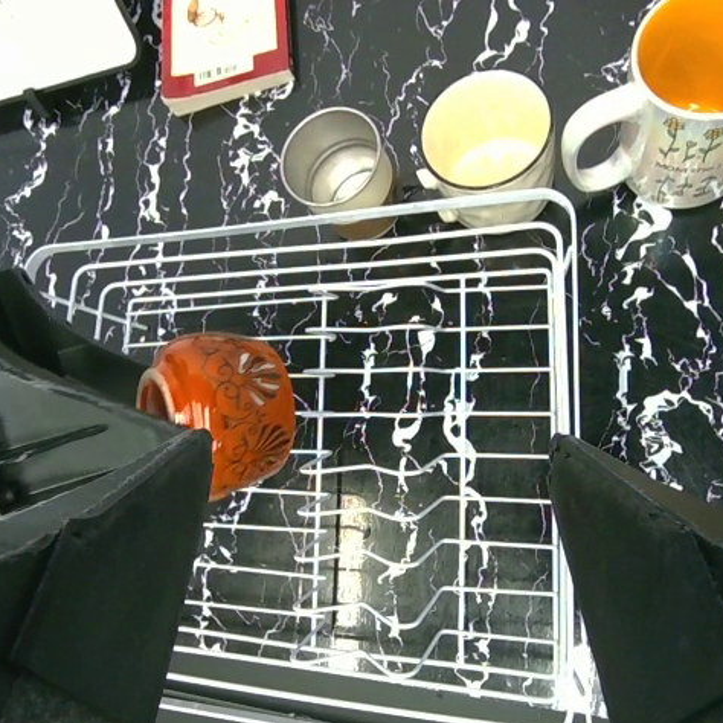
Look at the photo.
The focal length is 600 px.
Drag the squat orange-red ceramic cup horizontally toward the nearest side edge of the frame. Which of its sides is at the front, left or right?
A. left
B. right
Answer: A
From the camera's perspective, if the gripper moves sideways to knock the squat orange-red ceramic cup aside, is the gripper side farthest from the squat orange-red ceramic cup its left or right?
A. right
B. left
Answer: A
